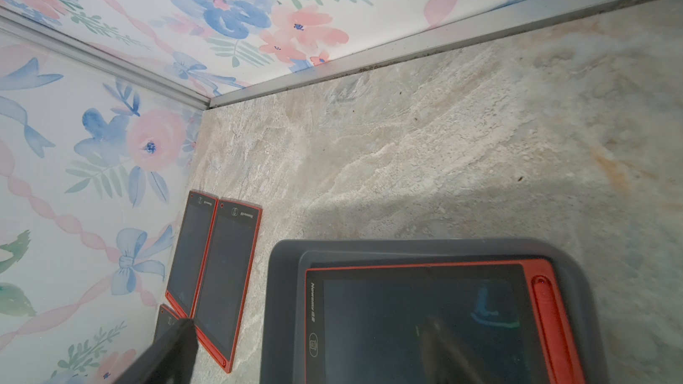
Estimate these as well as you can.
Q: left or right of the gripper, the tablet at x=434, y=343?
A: right
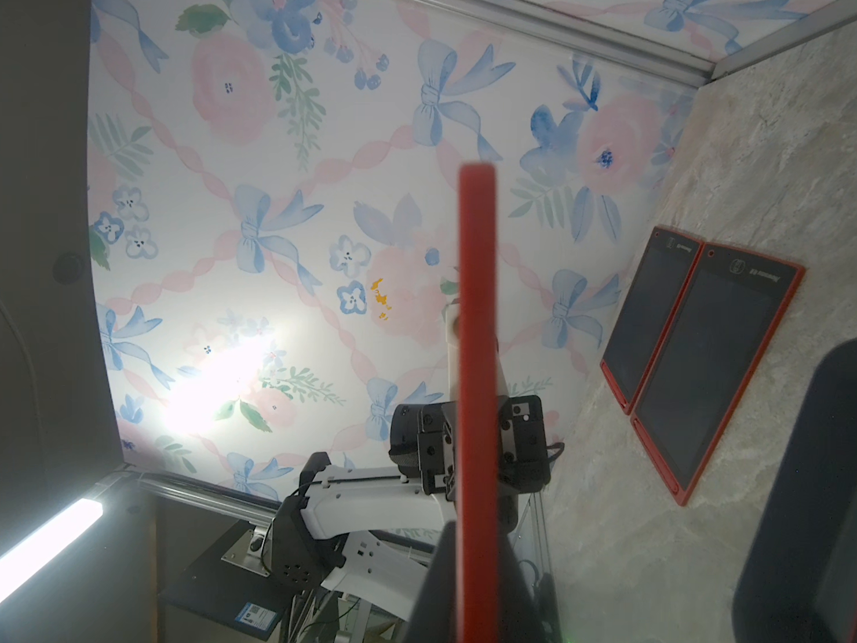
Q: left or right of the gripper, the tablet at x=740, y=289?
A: right
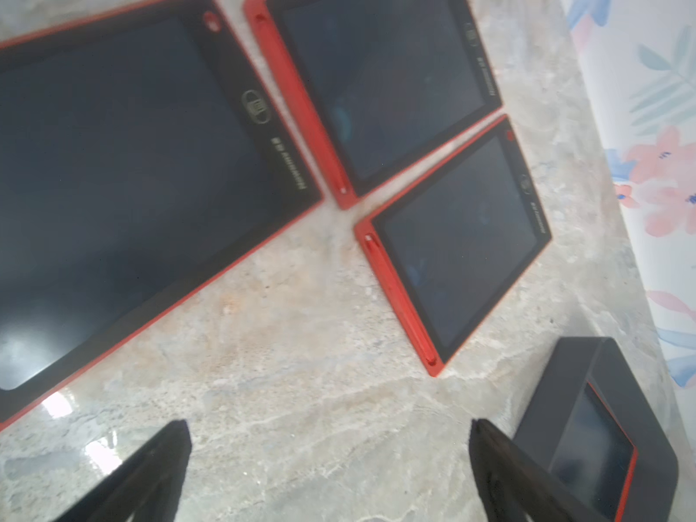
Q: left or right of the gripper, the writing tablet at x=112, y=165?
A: left
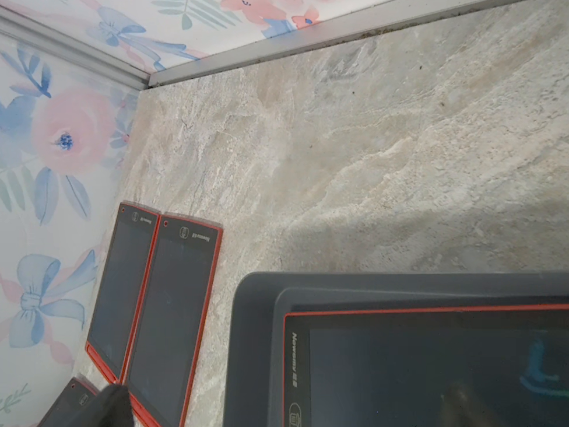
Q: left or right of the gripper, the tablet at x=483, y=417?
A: right
